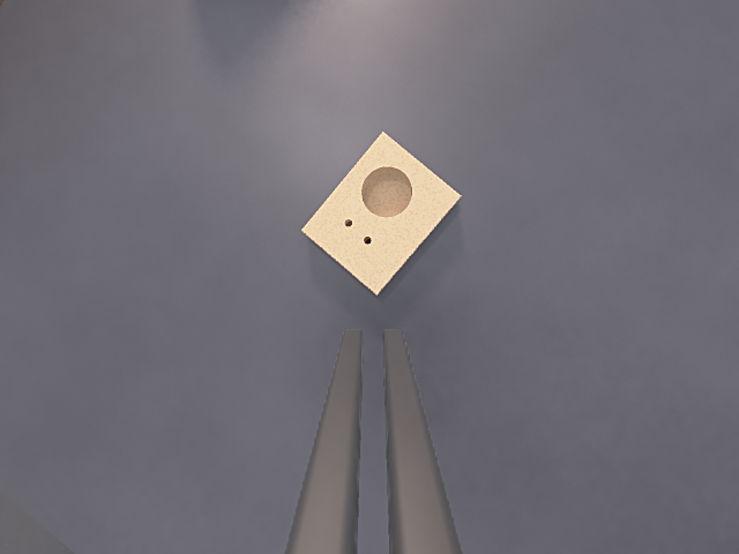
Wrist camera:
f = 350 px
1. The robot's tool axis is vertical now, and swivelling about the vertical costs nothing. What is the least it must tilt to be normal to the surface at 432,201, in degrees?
0 degrees
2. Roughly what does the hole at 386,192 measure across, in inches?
1.1 inches
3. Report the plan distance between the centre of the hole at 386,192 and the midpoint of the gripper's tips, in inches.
2.6 inches
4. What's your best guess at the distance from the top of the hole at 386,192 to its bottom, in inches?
0.5 inches
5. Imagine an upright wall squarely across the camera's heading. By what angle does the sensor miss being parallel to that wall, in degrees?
86 degrees
